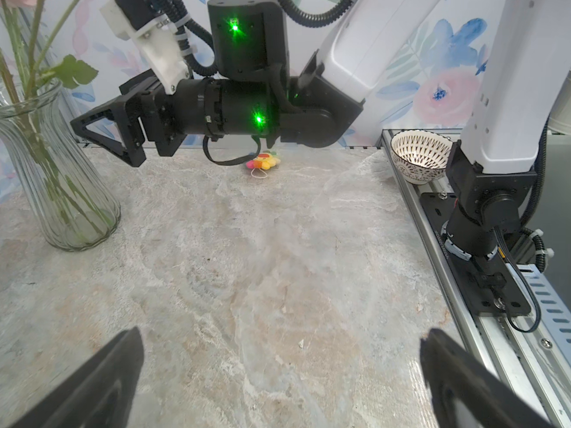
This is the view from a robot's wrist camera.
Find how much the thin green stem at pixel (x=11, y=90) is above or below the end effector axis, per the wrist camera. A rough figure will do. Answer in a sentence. In the tool frame, the up-or-down offset from the tool line to the thin green stem at pixel (x=11, y=90) is 1 inch up.
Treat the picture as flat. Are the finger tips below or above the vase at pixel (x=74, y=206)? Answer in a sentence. In the picture, the finger tips are below the vase at pixel (x=74, y=206).
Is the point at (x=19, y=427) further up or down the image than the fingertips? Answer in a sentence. The point at (x=19, y=427) is further down in the image.
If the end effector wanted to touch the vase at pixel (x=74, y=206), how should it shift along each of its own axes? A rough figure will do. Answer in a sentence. The TCP reaches the vase at pixel (x=74, y=206) after a tool-frame translation of 11 inches to the left, 5 inches down and 11 inches forward.
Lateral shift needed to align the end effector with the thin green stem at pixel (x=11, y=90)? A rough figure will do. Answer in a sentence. The lateral move that lines the hand up with the thin green stem at pixel (x=11, y=90) is 12 inches to the left.
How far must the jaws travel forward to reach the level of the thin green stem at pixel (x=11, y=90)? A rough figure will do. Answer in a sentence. To be level with the thin green stem at pixel (x=11, y=90), the gripper must still advance 11 inches.
